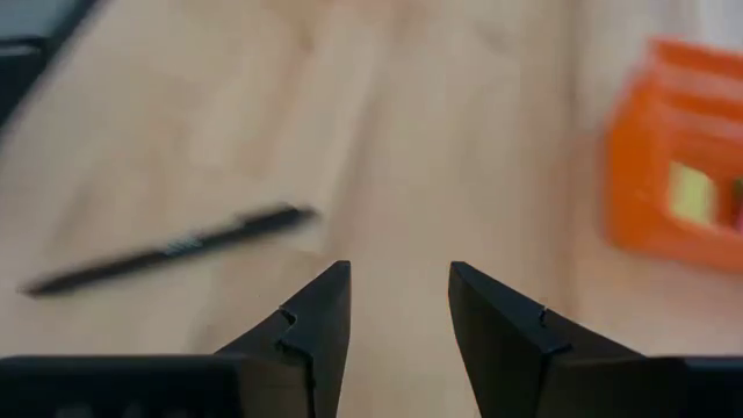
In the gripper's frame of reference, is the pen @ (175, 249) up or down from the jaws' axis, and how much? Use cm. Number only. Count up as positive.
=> -2.9
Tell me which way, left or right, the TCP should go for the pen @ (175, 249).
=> left
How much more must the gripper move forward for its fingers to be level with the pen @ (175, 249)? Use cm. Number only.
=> 7.8
